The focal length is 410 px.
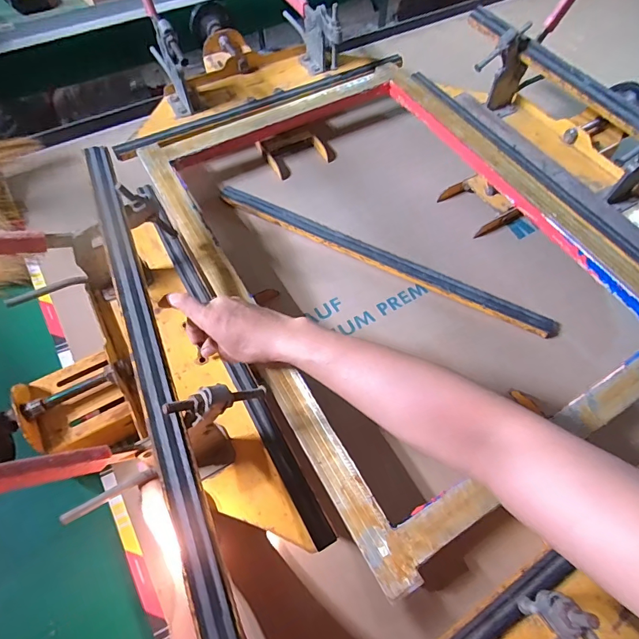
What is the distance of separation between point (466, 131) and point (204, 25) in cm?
60.1

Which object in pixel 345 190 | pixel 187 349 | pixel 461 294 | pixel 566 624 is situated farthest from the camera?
pixel 345 190

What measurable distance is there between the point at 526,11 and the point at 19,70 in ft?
6.78

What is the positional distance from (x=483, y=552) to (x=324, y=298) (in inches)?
16.00

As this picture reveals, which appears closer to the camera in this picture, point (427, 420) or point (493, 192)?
point (427, 420)

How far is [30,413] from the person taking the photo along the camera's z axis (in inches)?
18.82

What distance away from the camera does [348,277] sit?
26.21 inches

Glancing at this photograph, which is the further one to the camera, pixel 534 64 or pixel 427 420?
pixel 534 64

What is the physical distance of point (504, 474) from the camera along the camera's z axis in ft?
1.04

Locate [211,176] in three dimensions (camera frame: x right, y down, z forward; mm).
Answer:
(-203, -269, 791)

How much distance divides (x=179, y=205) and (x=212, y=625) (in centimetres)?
54.8

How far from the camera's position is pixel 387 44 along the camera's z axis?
106.9 centimetres

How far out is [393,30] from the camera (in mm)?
1080

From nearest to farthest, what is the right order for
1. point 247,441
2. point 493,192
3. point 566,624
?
point 566,624, point 247,441, point 493,192

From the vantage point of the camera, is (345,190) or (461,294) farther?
(345,190)

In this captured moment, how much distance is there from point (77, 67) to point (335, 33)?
1.76 meters

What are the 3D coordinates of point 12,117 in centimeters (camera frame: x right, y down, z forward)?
(-142.5, -93.6, 199.9)

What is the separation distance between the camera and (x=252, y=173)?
0.80 meters

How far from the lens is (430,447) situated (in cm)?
36.4

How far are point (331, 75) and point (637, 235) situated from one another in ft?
2.07

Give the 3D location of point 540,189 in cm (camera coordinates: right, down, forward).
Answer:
(36.0, -21.0, 65.0)

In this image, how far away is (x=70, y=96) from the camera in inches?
78.84

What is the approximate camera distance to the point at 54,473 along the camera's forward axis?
1.013ft
